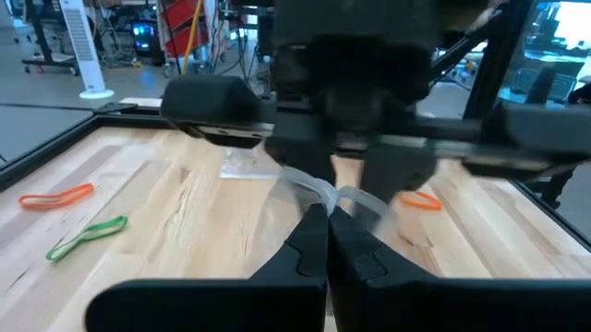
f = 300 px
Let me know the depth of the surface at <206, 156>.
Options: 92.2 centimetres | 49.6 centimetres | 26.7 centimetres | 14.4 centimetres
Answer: 49.6 centimetres
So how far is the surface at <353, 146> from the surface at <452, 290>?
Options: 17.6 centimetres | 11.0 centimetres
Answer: 11.0 centimetres
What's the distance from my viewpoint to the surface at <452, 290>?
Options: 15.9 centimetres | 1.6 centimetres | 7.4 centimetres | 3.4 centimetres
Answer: 3.4 centimetres
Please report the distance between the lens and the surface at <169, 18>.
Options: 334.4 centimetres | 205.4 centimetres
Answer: 334.4 centimetres
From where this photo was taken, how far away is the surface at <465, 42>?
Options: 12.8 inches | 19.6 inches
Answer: 19.6 inches
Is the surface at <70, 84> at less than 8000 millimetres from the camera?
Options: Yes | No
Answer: Yes
